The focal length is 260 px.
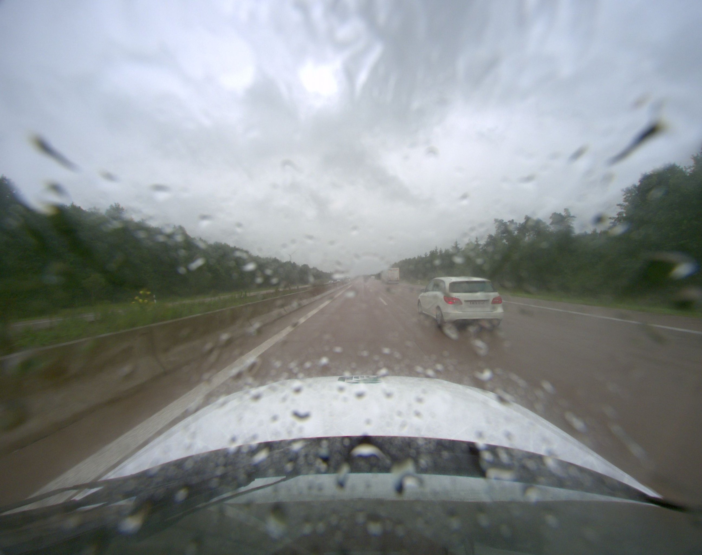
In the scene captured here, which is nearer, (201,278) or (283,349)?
(283,349)

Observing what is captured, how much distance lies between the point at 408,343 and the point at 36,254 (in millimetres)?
52226

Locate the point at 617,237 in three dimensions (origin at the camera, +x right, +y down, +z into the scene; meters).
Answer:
(26.10, -3.75, 26.21)

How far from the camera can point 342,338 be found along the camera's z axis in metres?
6.62

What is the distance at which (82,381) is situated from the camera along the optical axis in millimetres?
3173

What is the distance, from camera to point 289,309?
11574 mm

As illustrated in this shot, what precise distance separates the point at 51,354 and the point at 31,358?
0.63 feet

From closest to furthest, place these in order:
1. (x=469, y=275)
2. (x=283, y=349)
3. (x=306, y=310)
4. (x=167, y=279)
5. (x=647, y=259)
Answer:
(x=283, y=349) → (x=469, y=275) → (x=306, y=310) → (x=647, y=259) → (x=167, y=279)

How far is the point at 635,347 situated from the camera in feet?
17.6

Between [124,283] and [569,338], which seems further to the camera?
[124,283]

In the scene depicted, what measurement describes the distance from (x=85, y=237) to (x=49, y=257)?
26.1ft

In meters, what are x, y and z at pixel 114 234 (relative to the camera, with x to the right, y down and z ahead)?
(-40.74, -6.98, 44.40)

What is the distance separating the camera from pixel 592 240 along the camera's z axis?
3785 cm

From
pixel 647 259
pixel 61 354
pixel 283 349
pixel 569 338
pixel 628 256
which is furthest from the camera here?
pixel 628 256

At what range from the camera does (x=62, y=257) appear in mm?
38851

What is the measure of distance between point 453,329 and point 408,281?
53897 millimetres

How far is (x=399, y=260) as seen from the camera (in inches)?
2353

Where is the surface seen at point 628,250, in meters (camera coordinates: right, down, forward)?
(26.62, -2.46, 25.67)

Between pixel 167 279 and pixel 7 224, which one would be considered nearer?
pixel 7 224

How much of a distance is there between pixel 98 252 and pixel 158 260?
10.8 m

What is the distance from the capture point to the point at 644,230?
22.7 metres

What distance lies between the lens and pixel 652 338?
6157 millimetres

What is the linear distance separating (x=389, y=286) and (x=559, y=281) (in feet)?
106
